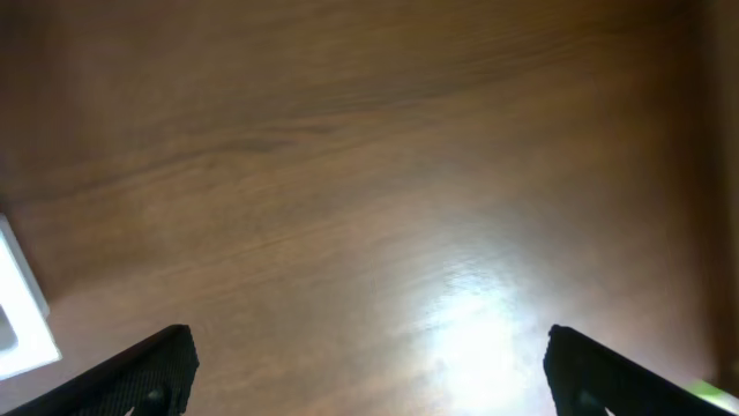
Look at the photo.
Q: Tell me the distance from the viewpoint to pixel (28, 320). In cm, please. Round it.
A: It's about 23 cm away.
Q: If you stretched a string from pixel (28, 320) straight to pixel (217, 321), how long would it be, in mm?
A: 117 mm
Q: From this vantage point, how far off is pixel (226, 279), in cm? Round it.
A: Approximately 30 cm.
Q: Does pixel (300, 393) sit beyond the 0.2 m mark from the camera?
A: yes
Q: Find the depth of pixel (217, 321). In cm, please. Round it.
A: Maybe 30 cm.
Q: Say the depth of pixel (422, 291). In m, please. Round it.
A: I'd say 0.33 m.
